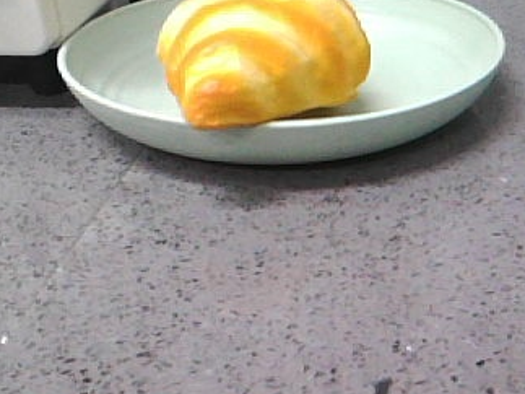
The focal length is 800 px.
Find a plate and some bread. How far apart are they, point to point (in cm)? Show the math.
Plate: pixel (439, 49), depth ≈ 39.8 cm
Bread: pixel (262, 46), depth ≈ 27.7 cm
Gap in the image plane ≈ 8.0 cm
Depth gap = 39.8 - 27.7 = 12.1 cm
Straight-line distance = √(gap in the image plane² + depth gap²) = √(8.0² + 12.1²) = 14.5 cm
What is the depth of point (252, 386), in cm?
21.0
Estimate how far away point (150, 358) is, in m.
0.220
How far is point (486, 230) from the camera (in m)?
0.274
